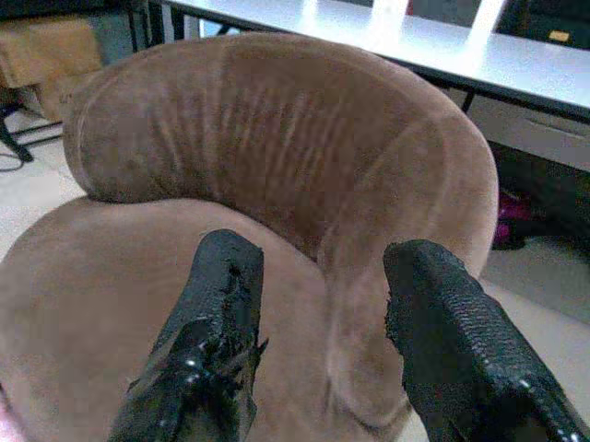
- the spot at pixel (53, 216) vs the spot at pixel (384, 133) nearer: the spot at pixel (384, 133)
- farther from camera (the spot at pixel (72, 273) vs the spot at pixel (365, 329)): the spot at pixel (72, 273)
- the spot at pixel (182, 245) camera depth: 27.0 inches
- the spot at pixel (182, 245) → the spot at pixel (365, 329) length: 15.4 inches
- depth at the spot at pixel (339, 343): 18.9 inches
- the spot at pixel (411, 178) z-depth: 20.1 inches
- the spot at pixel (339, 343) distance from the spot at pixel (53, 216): 24.6 inches
